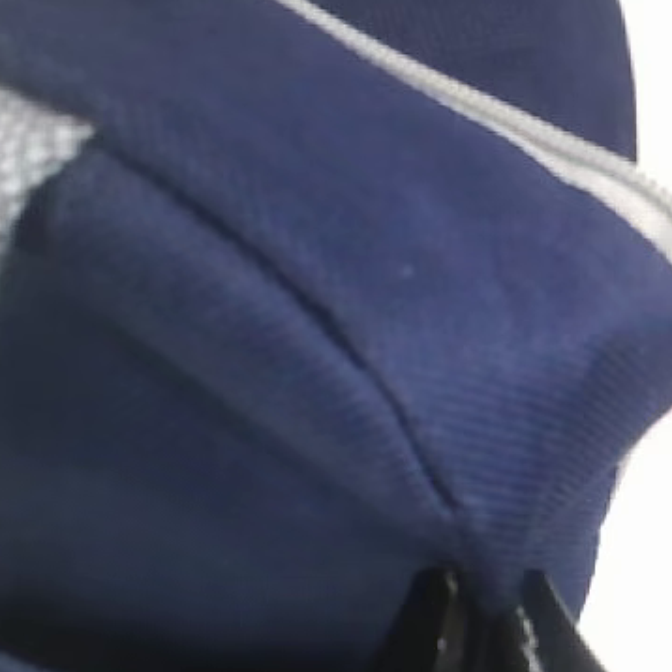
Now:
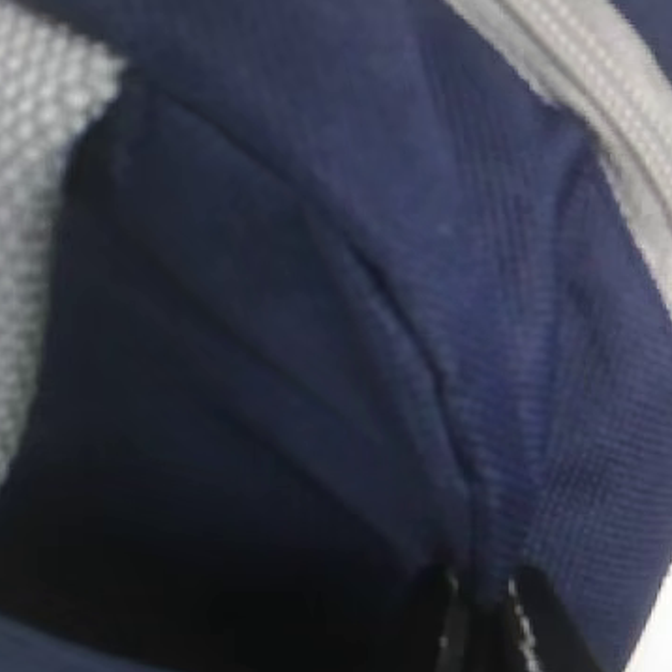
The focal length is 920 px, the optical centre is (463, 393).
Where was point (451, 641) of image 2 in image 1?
on the gripper
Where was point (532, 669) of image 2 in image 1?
on the gripper
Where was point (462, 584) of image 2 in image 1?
on the gripper
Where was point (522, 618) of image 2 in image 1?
on the gripper
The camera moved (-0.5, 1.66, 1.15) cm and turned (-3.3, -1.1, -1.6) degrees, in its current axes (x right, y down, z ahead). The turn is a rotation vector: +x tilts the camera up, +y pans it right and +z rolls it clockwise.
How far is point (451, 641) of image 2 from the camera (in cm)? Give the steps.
In image 1: it moves with the camera, so can't triangulate
Estimated depth ≈ 9.6 cm
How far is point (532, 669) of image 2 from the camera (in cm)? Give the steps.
In image 1: it moves with the camera, so can't triangulate
Estimated depth ≈ 9.0 cm
